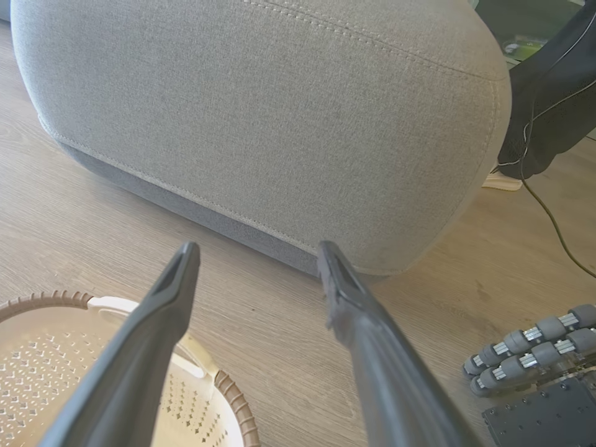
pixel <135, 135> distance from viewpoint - 34.3 centimeters
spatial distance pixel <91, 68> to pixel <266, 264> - 34.5 centimeters
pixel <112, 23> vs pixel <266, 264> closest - pixel <112, 23>
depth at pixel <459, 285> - 58.2 centimeters
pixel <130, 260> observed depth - 42.1 centimeters
